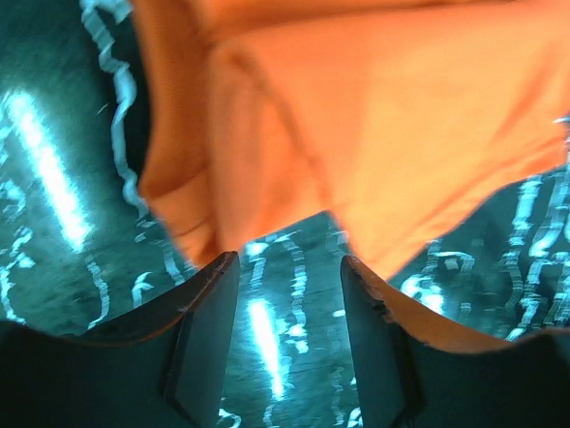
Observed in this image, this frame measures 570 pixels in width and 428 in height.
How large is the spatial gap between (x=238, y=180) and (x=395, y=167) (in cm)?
8.1

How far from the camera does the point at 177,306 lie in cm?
9.0

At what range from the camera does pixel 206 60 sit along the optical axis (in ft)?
0.478

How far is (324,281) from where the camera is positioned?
0.226 meters

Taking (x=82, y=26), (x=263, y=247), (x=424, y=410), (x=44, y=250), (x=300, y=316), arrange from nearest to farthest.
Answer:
1. (x=424, y=410)
2. (x=82, y=26)
3. (x=44, y=250)
4. (x=263, y=247)
5. (x=300, y=316)

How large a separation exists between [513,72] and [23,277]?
0.249m

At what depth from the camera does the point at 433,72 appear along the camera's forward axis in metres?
0.166

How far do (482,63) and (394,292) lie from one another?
0.137 meters

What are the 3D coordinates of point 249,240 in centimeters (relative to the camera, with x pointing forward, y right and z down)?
(18.7, -1.8, 1.3)

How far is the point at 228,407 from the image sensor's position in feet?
0.797

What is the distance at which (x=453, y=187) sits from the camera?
221mm

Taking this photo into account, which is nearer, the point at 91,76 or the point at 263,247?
the point at 91,76

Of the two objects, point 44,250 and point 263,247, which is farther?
point 263,247

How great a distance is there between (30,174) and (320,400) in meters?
0.238

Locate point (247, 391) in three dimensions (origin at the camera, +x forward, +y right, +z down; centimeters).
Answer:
(24.3, -2.4, 11.5)

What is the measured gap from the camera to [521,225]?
0.279 m

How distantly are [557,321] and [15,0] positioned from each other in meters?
0.484

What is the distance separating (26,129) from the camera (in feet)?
0.449

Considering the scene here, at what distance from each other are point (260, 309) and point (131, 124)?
122 mm

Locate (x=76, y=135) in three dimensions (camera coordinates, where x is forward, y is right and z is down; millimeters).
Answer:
(144, -79, -30)

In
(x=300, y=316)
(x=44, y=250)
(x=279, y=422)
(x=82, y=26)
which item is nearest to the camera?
(x=82, y=26)

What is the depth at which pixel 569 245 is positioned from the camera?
0.320 meters
